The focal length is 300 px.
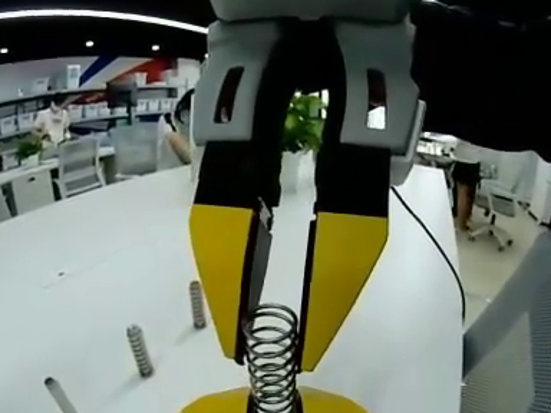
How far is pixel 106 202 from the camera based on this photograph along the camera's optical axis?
2.779 feet

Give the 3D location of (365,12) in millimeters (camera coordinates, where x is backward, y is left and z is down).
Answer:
(-96, -33, -77)

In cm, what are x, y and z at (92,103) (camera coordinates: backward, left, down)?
(-433.6, 310.6, -187.4)

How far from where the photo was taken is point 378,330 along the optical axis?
315 millimetres

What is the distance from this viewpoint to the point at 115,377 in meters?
0.231

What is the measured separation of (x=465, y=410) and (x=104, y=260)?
57.6cm

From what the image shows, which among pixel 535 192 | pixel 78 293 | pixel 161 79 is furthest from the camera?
pixel 161 79

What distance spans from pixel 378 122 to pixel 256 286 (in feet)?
0.216

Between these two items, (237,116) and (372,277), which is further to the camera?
(372,277)

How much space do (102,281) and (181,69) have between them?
21.496 ft

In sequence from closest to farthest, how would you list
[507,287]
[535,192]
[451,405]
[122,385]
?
[451,405], [122,385], [507,287], [535,192]

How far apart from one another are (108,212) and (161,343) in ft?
1.915

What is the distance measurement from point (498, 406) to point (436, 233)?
0.494 m

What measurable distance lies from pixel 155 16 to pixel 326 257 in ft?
15.534

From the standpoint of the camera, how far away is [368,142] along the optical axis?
89 millimetres

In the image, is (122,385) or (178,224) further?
(178,224)

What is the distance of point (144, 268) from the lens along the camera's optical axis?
45.1 centimetres

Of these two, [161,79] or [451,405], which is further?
[161,79]

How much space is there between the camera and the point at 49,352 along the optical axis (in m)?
0.246

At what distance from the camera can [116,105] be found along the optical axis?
3.640 metres

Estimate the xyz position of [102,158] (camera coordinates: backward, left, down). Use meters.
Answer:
(-2.928, 1.884, -0.585)

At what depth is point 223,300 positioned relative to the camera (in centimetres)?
8.5

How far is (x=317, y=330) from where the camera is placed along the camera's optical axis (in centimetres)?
7.9
